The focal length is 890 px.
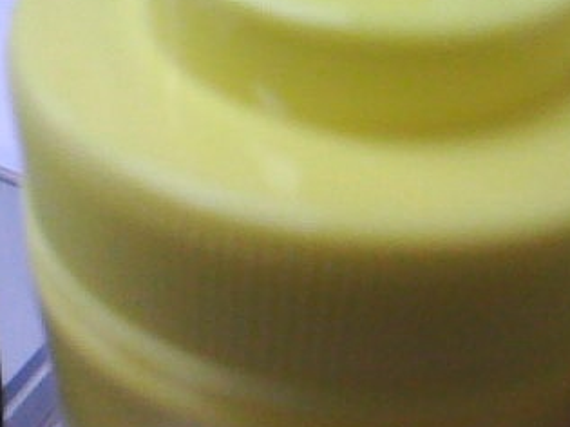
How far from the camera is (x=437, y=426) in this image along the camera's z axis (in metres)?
0.07

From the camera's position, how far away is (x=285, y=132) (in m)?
0.06

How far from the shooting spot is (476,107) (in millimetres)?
59

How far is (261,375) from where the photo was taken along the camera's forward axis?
6.5cm

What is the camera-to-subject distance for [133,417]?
76 mm

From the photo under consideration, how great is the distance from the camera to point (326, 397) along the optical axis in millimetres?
65

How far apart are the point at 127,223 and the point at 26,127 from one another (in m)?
0.01

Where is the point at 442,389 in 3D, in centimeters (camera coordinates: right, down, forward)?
(1.1, 1.2, 6.4)

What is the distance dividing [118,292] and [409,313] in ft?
0.07

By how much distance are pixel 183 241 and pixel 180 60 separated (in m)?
0.01

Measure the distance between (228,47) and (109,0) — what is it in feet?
0.05

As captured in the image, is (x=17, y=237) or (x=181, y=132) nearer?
(x=181, y=132)

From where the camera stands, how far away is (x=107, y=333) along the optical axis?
0.07 metres

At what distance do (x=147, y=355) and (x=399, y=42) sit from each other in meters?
0.03

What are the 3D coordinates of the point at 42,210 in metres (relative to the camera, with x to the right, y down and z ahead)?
(-0.019, 0.000, 0.071)

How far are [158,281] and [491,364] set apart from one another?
0.02 meters

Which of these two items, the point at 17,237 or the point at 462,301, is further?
the point at 17,237

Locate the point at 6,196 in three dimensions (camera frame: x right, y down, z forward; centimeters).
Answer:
(-7.4, -0.5, 24.0)

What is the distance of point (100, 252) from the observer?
0.07 meters

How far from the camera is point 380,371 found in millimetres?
62

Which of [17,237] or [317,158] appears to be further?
[17,237]
